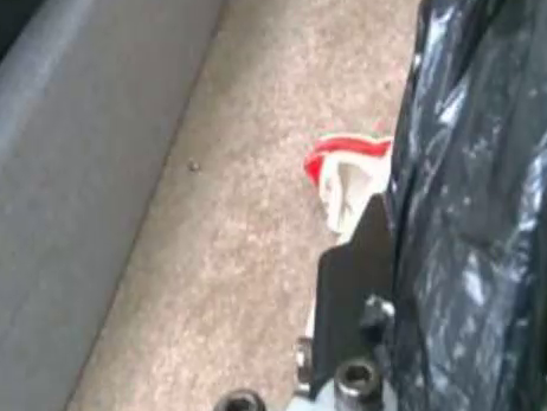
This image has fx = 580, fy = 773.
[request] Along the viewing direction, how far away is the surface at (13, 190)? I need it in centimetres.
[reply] 44.7 cm
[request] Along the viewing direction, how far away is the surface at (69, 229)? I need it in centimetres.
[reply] 49.9 cm
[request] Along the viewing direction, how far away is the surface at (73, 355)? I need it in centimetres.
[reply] 51.4 cm
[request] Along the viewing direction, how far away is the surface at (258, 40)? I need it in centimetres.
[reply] 69.8 cm
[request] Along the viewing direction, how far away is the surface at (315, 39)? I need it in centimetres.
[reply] 66.2 cm
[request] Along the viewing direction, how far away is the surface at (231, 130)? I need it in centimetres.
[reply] 63.2 cm
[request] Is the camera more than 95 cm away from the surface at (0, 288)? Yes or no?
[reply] no
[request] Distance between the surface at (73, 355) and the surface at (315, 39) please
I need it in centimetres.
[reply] 35.6 cm
